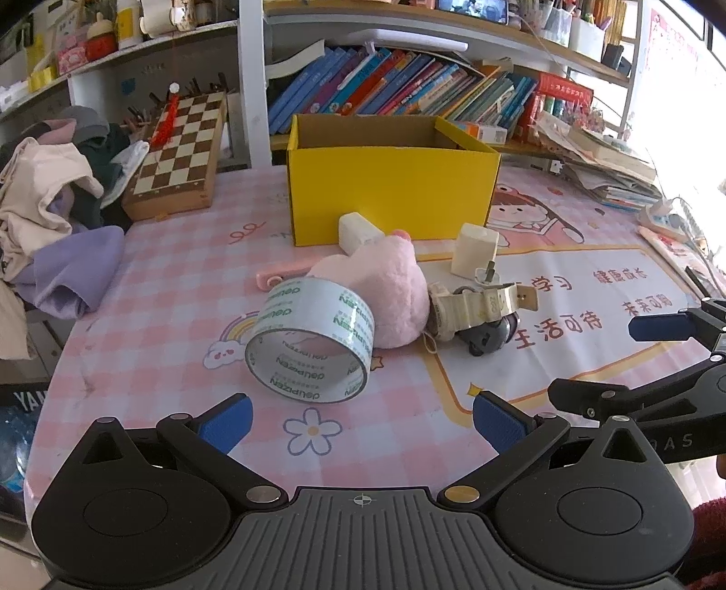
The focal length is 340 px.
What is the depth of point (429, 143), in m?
0.501
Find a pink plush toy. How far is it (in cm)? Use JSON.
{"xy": [381, 271], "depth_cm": 23.6}
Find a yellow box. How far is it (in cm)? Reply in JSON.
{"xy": [414, 174], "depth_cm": 34.6}
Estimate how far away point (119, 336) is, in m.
0.275
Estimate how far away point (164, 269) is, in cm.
35.4
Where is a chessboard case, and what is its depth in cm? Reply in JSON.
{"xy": [175, 179], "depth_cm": 42.9}
